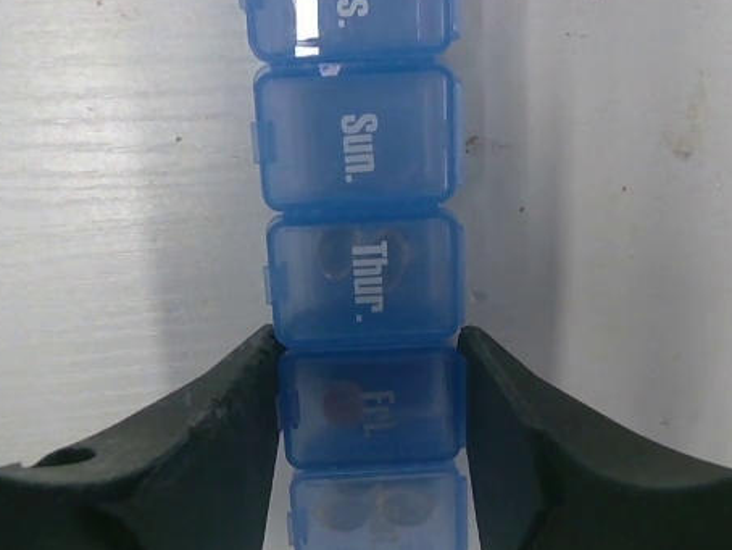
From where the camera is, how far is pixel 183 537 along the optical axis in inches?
2.86

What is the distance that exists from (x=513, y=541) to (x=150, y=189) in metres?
0.10

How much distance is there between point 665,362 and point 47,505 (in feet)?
0.49

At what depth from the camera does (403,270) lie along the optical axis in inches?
4.94

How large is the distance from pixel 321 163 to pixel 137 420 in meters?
0.06

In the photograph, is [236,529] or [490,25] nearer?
[236,529]

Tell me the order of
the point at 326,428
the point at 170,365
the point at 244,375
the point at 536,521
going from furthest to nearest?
the point at 170,365, the point at 326,428, the point at 244,375, the point at 536,521

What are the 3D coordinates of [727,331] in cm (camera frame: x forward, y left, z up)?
(15.5, -9.1, -1.4)

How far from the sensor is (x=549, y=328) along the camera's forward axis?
15.4 cm

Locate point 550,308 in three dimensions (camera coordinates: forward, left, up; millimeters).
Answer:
(153, -45, -8)

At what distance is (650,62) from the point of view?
13.9 centimetres

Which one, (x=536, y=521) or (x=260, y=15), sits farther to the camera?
(x=260, y=15)

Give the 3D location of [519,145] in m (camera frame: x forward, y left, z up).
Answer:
(0.143, -0.035, 0.030)

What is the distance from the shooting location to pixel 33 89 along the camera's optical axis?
13.8 cm

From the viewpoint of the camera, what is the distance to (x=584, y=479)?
0.06 meters

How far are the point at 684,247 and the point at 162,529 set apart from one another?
134 millimetres

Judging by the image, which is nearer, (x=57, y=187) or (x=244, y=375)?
(x=244, y=375)

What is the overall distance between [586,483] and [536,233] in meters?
0.09

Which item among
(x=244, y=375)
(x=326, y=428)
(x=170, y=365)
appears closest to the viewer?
(x=244, y=375)

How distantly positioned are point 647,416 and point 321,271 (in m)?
0.10

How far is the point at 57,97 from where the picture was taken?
5.44 inches

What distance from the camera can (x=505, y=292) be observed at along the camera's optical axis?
0.15 meters

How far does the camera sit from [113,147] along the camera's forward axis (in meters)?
0.14
